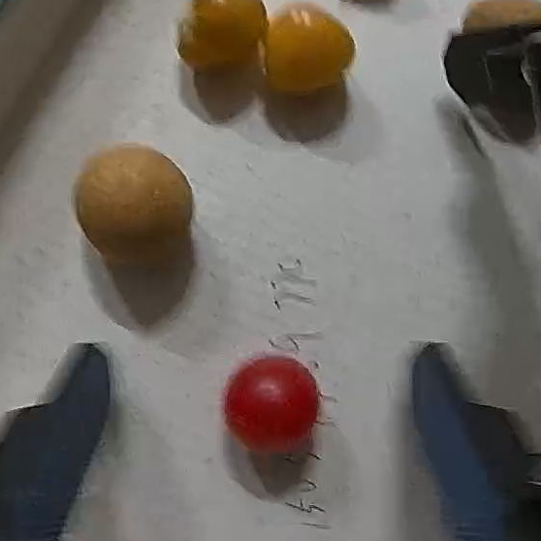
If the white tray near (359, 225) gets towed away from the middle of the image, which side goes last, right or left?
left

If a bug swapped left and right in a detector, which object would it wrongly call the left one, the red cherry tomato near (272, 396) or the tan round fruit near (133, 195)?
the red cherry tomato

If the gripper ignored the item closer to the image's bottom edge, which of the red cherry tomato near (272, 396) or the tan round fruit near (133, 195) would it pick?
the tan round fruit

If this photo were mirrored horizontally, which would appear on the right, the tan round fruit near (133, 195) or the red cherry tomato near (272, 396)?
the tan round fruit

